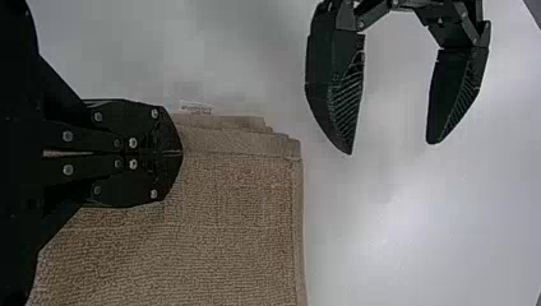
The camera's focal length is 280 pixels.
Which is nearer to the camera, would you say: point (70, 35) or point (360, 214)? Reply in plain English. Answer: Point (70, 35), it seems.
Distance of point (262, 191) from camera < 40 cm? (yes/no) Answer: yes
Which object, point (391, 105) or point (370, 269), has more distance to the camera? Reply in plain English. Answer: Looks like point (391, 105).
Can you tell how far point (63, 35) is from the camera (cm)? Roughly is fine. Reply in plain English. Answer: 20 cm.
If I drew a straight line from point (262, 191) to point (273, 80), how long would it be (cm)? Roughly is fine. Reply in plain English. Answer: About 10 cm, straight-line.
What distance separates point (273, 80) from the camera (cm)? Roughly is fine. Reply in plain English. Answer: Maybe 26 cm.
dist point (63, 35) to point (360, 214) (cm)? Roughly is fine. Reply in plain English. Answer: Estimated: 29 cm.
